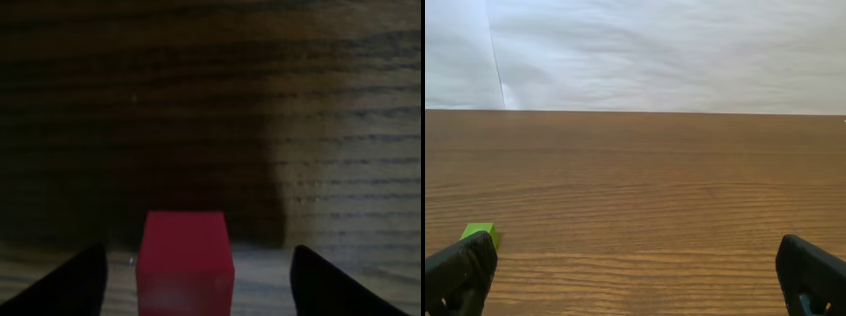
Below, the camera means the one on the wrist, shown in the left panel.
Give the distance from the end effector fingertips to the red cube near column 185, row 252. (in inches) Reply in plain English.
Estimated at 0.8in.
